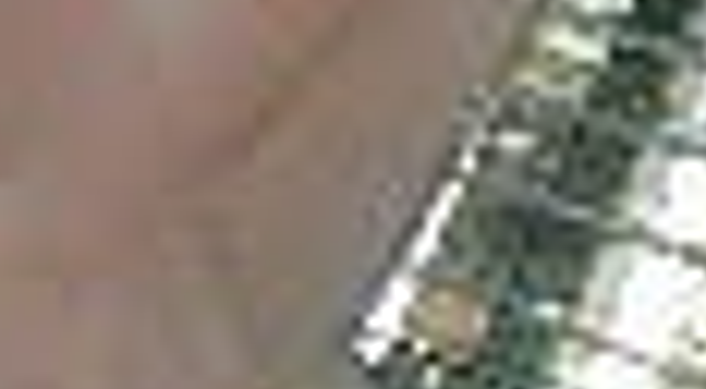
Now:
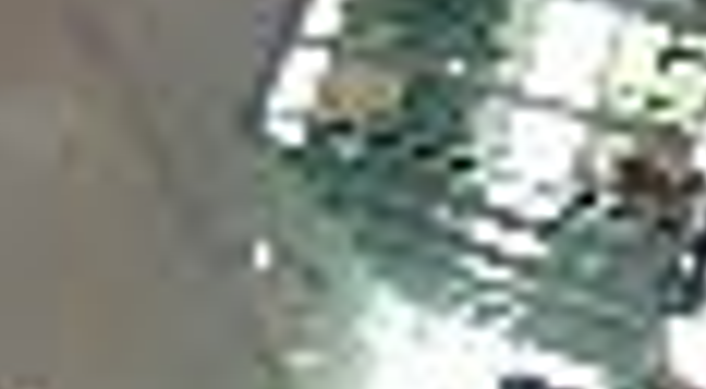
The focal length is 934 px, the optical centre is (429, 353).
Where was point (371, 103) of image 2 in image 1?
[455, 334]
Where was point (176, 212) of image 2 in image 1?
out of view
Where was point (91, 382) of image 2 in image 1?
out of view
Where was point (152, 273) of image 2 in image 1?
out of view
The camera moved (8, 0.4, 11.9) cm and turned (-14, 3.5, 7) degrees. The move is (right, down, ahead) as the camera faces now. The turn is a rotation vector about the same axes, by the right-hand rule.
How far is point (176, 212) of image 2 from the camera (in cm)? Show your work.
In image 1: out of view, so can't triangulate
Depth ≈ 408.4 cm
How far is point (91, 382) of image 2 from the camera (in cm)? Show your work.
In image 1: out of view, so can't triangulate
Depth ≈ 387.4 cm
